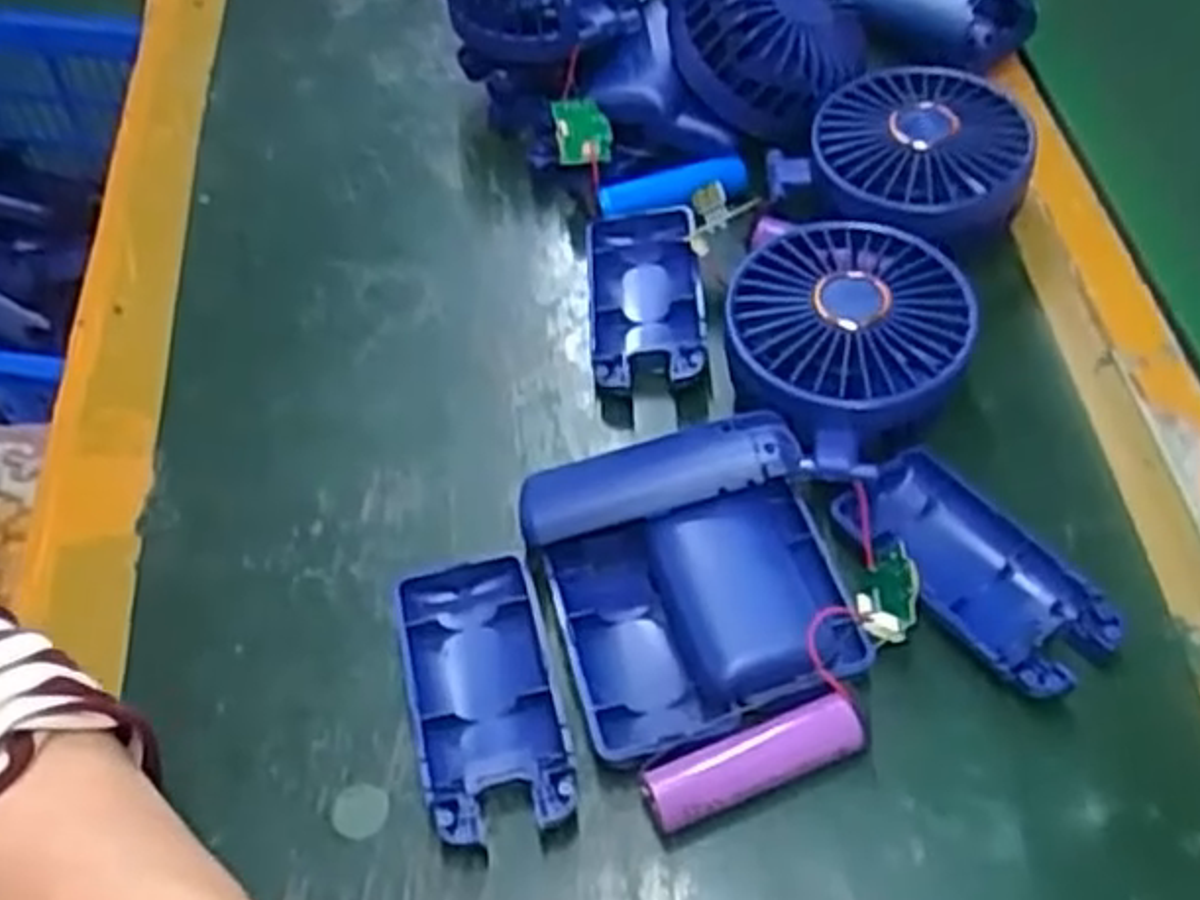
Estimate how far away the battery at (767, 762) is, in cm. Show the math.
Endpoints: (648, 808), (861, 715)
Physical size ≈ 6.9 cm
Apparent size = √((861 - 648)² + (808 - 715)²) = 232 px
Focal length ≈ 1200 px
Depth = focal length × physical size / apparent size = 1200 × 6.9 / 232 = 35.7 cm
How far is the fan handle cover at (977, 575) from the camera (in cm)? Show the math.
Endpoints: (872, 467), (1102, 662)
Physical size ≈ 9.7 cm
Apparent size = √((1102 - 872)² + (662 - 467)²) = 302 px
Depth = focal length × physical size / apparent size = 1200 × 9.7 / 302 = 38.5 cm
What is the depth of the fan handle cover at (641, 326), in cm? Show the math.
Endpoints: (613, 222), (626, 415)
Physical size ≈ 7.5 cm
Apparent size = √((626 - 613)² + (415 - 222)²) = 193 px
Depth = focal length × physical size / apparent size = 1200 × 7.5 / 193 = 46.6 cm
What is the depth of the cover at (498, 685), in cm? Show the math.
Endpoints: (425, 573), (486, 851)
Physical size ≈ 8.9 cm
Apparent size = √((486 - 425)² + (851 - 573)²) = 285 px
Depth = focal length × physical size / apparent size = 1200 × 8.9 / 285 = 37.5 cm
